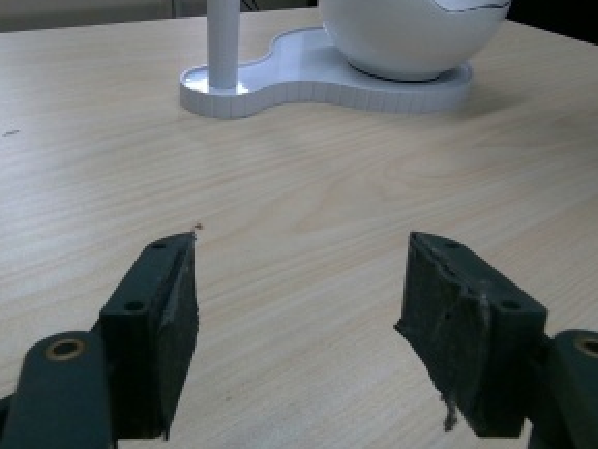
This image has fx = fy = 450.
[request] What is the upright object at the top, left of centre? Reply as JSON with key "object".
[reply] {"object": "white pole"}
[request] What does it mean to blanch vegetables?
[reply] Boil briefly, then chill in ice water
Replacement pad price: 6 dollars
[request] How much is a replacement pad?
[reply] 6 dollars
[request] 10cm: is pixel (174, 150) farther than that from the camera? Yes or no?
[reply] yes
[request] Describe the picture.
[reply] Two dark gripper fingers with worn pads reach over a light wood-grain table, with a white pole and a rounded white object on a curvy base at the back.
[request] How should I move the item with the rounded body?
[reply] Support it from its base and keep it upright so it doesn't tip.
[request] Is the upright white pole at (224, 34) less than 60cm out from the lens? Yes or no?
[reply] yes
